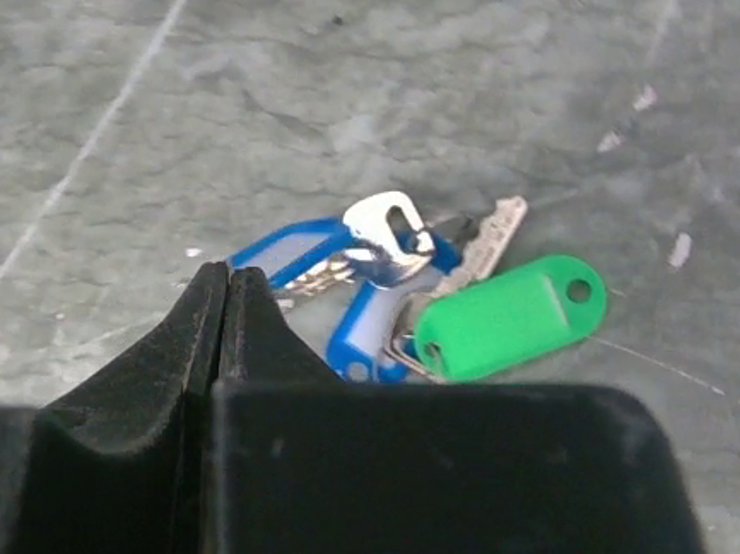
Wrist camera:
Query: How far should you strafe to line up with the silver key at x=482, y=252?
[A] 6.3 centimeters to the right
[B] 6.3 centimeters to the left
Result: [A] 6.3 centimeters to the right
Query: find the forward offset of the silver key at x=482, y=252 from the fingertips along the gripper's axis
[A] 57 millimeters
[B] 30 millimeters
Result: [B] 30 millimeters
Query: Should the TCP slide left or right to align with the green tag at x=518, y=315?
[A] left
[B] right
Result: [B] right
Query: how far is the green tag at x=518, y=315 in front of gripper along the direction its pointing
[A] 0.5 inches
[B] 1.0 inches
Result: [A] 0.5 inches
